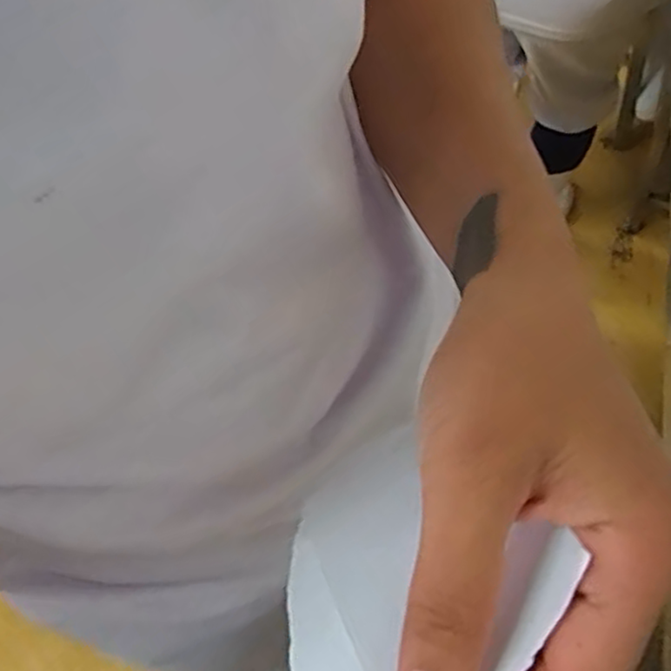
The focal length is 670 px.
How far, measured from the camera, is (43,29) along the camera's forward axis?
138 mm

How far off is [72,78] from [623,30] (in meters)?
0.973

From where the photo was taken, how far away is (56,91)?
0.473ft

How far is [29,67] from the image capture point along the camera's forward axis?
140mm

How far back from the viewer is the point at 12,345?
178 mm

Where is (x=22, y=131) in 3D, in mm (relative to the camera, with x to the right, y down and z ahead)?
(-68, -45, 146)

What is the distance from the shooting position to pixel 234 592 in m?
0.373

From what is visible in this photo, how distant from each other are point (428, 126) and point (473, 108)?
0.066 feet

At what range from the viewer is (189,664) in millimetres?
468

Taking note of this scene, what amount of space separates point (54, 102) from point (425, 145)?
14.6 cm

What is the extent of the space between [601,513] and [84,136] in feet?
0.497

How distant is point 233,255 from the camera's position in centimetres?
20.5

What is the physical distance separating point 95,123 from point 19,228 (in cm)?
3.0

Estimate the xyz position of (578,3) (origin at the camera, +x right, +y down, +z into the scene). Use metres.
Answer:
(0.310, -0.424, 0.803)

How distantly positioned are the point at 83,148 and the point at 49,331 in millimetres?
55

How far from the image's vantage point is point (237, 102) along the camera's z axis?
164mm

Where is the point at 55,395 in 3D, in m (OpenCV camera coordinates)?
(-0.084, 0.017, 0.210)

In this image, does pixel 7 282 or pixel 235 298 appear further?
pixel 235 298

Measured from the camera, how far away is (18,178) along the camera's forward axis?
0.150 meters
